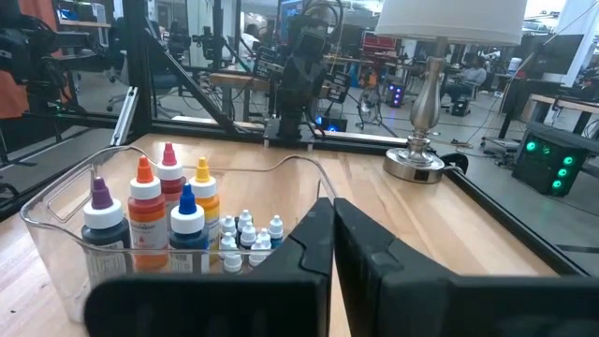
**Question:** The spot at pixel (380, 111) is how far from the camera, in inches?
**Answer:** It's 143.0 inches away.

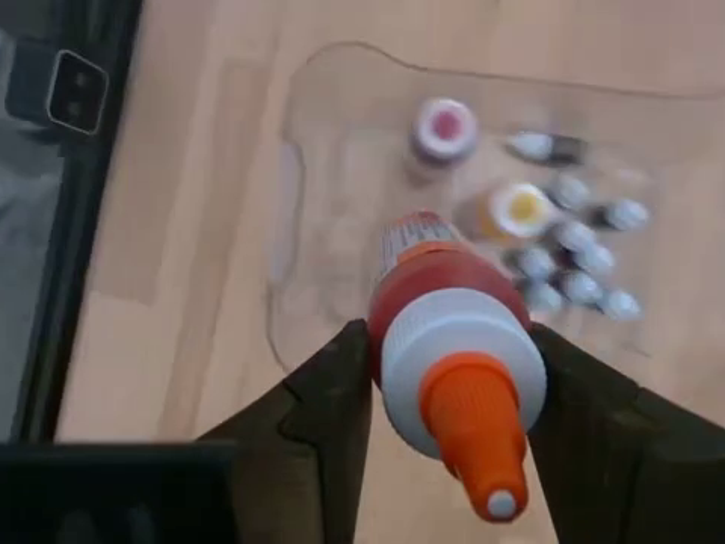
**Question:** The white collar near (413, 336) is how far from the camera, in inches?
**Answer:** It's 3.2 inches away.

